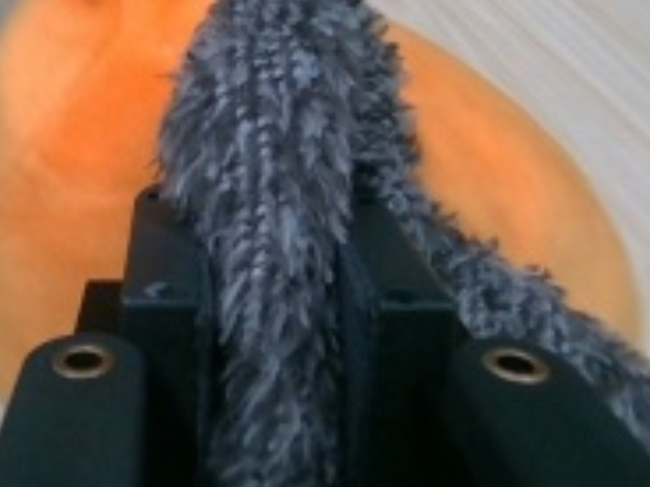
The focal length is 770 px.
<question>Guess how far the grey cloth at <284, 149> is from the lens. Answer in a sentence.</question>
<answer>The camera is 87 mm from the grey cloth at <284, 149>.</answer>
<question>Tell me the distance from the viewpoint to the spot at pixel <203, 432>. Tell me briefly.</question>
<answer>Looks like 77 mm.</answer>
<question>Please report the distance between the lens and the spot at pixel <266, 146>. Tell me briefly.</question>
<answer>Roughly 87 mm from the viewpoint.</answer>
